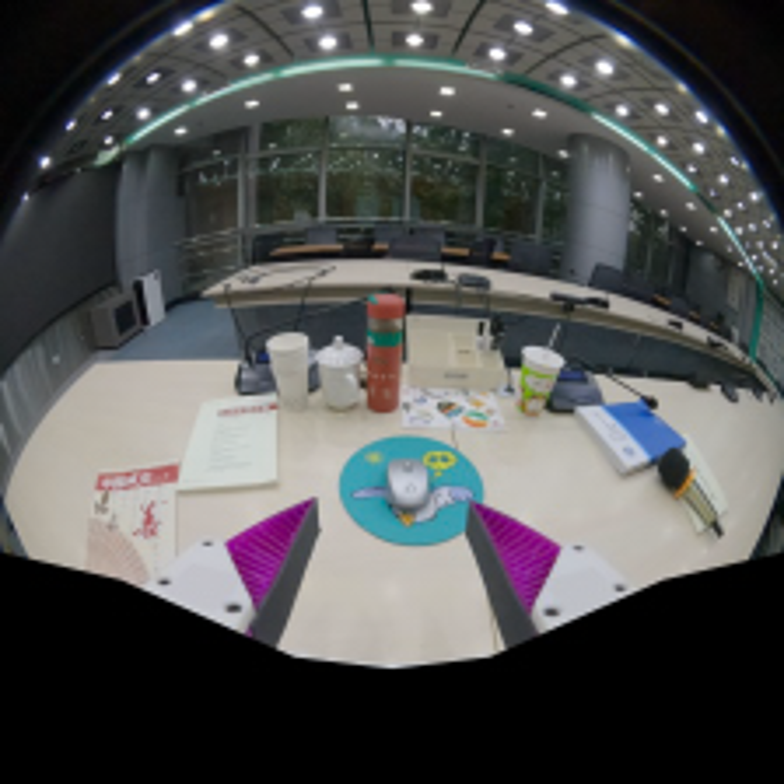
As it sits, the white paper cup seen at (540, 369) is 13.5 cm tall.
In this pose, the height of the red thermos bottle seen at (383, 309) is 22.0 cm.
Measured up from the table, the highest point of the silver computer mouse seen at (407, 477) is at 3.8 cm.
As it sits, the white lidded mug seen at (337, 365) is 12.5 cm tall.
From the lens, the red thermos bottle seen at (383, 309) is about 50.6 cm away.
